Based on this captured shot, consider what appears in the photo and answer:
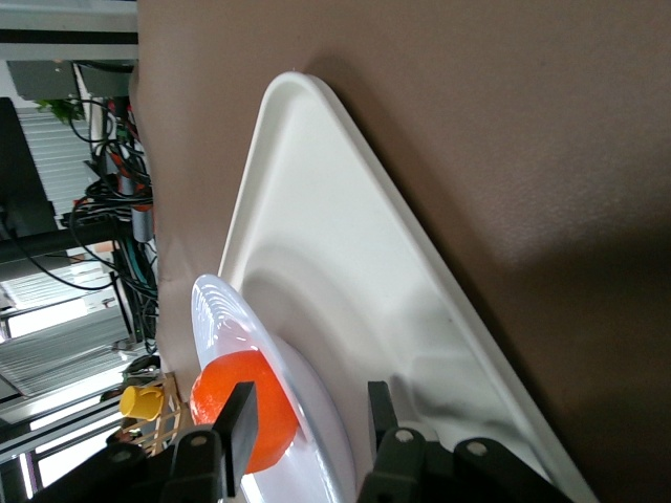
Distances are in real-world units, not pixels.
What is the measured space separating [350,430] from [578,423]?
0.415 ft

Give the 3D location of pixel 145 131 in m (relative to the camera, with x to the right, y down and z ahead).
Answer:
(-0.224, -0.142, 0.469)

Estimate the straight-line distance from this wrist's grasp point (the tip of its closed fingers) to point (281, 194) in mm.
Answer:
99

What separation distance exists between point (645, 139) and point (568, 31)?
0.089 feet

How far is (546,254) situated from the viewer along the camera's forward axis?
10.0 centimetres

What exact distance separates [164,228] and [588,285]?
534mm

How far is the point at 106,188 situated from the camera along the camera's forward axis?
650 mm

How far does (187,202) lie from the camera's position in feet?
1.294

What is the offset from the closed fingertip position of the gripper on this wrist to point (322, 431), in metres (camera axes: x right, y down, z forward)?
(0.003, 0.024, 0.027)

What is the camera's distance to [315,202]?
17.7 centimetres

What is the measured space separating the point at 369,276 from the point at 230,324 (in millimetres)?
122

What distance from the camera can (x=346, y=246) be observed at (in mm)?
165

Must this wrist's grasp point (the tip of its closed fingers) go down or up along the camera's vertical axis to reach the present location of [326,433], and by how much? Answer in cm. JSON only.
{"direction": "down", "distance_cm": 2.6}

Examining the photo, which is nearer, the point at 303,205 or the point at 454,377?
the point at 454,377

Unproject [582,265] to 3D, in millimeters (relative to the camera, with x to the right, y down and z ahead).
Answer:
(56, 3, 93)

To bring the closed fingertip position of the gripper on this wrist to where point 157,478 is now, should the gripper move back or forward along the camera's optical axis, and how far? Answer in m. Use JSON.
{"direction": "back", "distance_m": 0.058}

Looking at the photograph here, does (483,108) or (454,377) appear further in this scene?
(454,377)

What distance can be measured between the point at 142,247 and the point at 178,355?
0.225 meters

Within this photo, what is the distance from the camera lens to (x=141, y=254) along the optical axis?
80.7cm

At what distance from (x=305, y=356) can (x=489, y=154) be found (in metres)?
0.163

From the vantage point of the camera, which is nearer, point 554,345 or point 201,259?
point 554,345

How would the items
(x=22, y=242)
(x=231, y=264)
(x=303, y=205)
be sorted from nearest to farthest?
(x=303, y=205), (x=231, y=264), (x=22, y=242)

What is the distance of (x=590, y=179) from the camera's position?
0.087 meters

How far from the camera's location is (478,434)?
0.130 m

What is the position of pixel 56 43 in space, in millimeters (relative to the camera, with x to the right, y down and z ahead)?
(-202, -150, 288)

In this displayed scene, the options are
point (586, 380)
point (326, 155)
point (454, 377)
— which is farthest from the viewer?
point (326, 155)

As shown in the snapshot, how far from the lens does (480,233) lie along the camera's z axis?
0.115 metres
